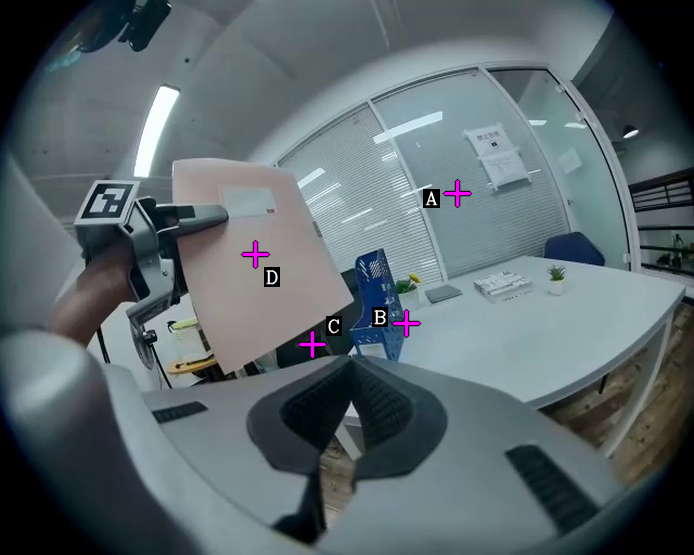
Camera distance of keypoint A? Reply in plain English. Roughly 90.8 centimetres from the viewpoint.
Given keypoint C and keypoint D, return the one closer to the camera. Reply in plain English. Keypoint D is in front.
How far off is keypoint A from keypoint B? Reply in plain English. Close to 94.6 centimetres.
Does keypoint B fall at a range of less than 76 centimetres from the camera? Yes
